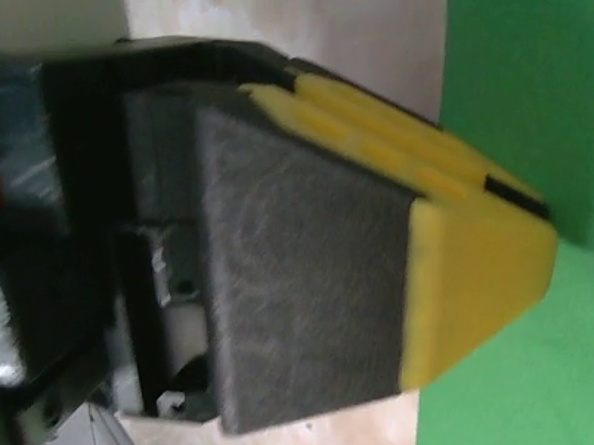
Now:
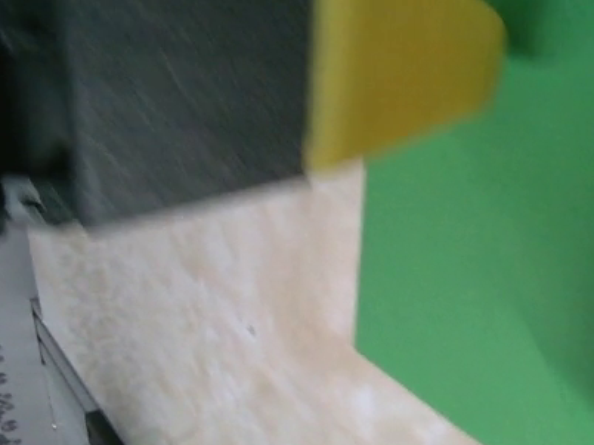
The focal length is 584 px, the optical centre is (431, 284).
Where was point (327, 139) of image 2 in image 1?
[417, 365]
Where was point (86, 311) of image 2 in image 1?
hidden
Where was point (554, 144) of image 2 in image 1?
[593, 320]
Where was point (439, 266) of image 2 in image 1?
[491, 401]
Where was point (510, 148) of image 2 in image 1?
[554, 317]
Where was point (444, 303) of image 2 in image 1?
[495, 432]
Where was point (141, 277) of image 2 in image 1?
hidden
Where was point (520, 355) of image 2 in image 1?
out of view
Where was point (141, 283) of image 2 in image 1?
hidden
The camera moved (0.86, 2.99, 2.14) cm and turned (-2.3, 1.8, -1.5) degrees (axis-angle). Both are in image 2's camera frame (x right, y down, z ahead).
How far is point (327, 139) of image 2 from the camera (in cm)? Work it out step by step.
Same point in image 1: (417, 365)
Lens distortion: small
Without the rotation = (417, 365) rotated by (2.3, -1.8, 1.5) degrees = (397, 341)
Disparity in y = 341 - 139 = 202 px
Pixels from centre = 341 - 284 = 57 px
Depth = (focal length * move down - pixels from centre * move ahead) / disparity = (584 * 2.99 - 57 * 2.14) / 202 = (1746.16 - 121.98) / 202 = 1624.18 / 202 = 8.0 cm
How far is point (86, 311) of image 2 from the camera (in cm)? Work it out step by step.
Same point in image 1: hidden, so can't triangulate
Estimated depth: about 42.8 cm
